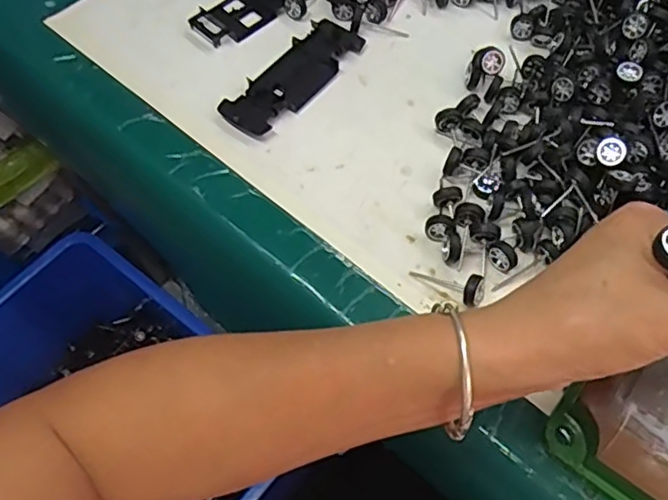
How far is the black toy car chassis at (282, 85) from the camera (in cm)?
47.3
